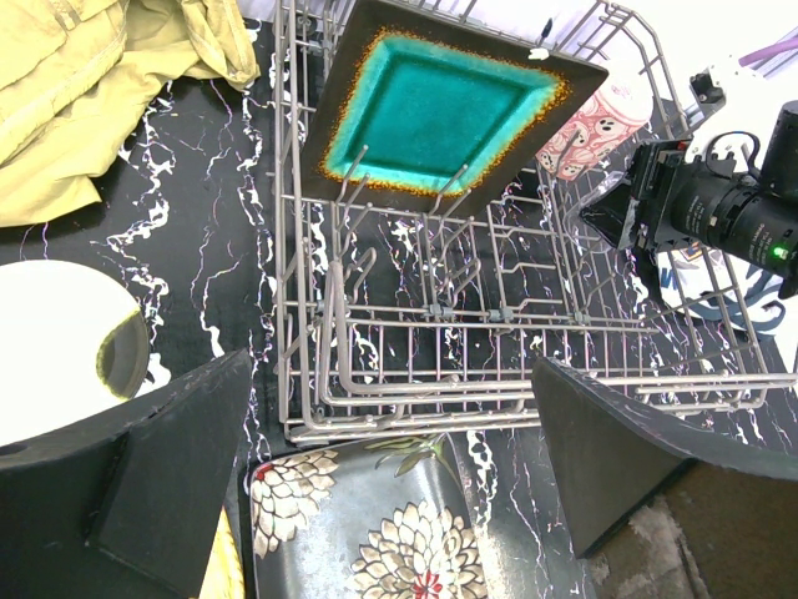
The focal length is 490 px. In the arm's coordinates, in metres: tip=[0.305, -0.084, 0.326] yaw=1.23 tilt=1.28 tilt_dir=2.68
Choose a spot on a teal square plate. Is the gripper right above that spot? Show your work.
Teal square plate: pixel (425, 90)
Going straight down, the gripper lands at: (261, 453)
Error right in the picture ≈ 0.071 m
Error up in the picture ≈ 0.261 m
Picture right, in the arm's axes = (cos(yaw), sin(yaw)) = (cos(1.23), sin(1.23)) = (0.334, 0.942)
Picture up, in the arm's axes = (-sin(yaw), cos(yaw)) = (-0.942, 0.334)
Move = error right × picture right + error up × picture up = 0.071 × (0.334, 0.942) + 0.261 × (-0.942, 0.334) = (-0.222, 0.154) m
New position = tip + move = (0.305, -0.084) + (-0.222, 0.154) = (0.083, 0.070) m
Distance to move = √((-0.222)² + 0.154²) = 0.270 m
Lined up (within 0.02 m)? 0.270 ≥ 0.02, so no
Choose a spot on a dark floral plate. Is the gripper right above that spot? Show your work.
Dark floral plate: pixel (364, 518)
Going straight down, the gripper lands at: (261, 453)
Error right in the picture ≈ 0.096 m
Error up in the picture ≈ -0.051 m
Picture right, in the arm's axes = (cos(yaw), sin(yaw)) = (cos(1.23), sin(1.23)) = (0.334, 0.942)
Picture up, in the arm's axes = (-sin(yaw), cos(yaw)) = (-0.942, 0.334)
Move = error right × picture right + error up × picture up = 0.096 × (0.334, 0.942) + (-0.051) × (-0.942, 0.334) = (0.080, 0.073) m
New position = tip + move = (0.305, -0.084) + (0.080, 0.073) = (0.385, -0.011) m
Distance to move = √(0.080² + 0.073²) = 0.108 m
Lined up (within 0.02 m)? 0.108 ≥ 0.02, so no
